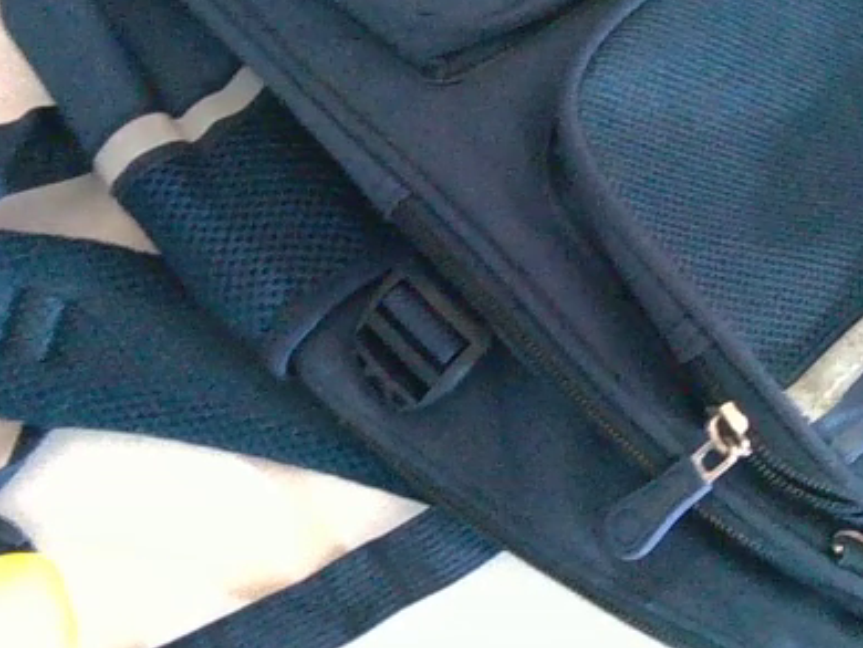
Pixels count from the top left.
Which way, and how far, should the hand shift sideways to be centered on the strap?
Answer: 7.4 cm to the left
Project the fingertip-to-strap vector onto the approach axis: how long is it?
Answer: 11.7 cm
